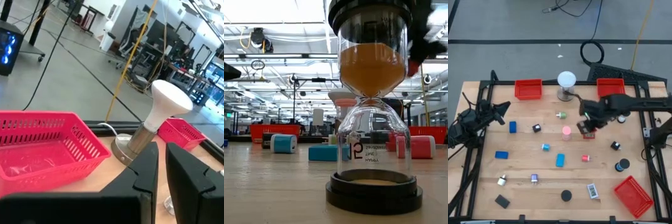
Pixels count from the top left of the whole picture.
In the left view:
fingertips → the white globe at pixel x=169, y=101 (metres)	0.259
